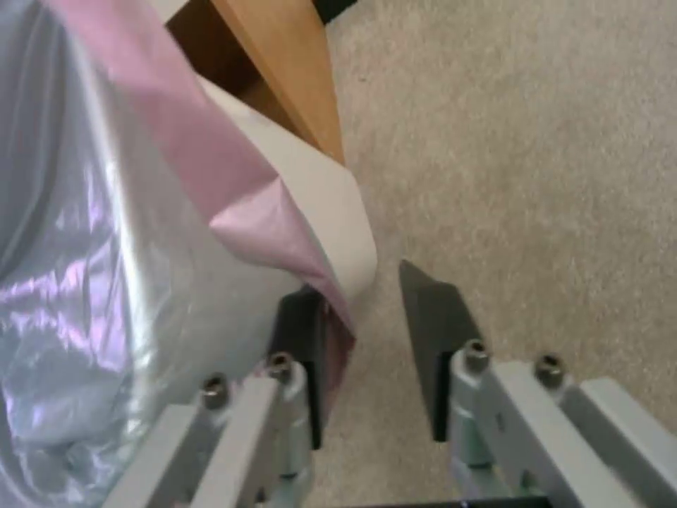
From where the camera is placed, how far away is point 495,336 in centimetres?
38.4

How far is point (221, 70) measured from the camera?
0.714 meters

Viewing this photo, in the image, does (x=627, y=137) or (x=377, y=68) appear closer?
(x=627, y=137)

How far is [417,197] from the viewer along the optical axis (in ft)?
1.635

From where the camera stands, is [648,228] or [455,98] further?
[455,98]

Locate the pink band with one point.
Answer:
[233,205]

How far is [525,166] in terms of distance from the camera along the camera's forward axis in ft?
1.439

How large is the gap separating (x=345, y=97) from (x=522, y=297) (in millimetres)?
402

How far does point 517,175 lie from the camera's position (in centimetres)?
43.9

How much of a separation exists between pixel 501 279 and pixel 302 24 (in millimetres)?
430

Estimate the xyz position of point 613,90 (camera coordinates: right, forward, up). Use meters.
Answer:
(0.337, 0.419, 0.152)

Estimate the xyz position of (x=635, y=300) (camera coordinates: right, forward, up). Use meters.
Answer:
(0.294, 0.338, -0.034)

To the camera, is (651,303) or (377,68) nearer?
(651,303)

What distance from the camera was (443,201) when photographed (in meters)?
0.476

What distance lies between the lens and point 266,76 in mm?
396

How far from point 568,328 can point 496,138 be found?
213mm

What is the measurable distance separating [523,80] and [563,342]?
0.284 m

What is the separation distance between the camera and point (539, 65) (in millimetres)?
475
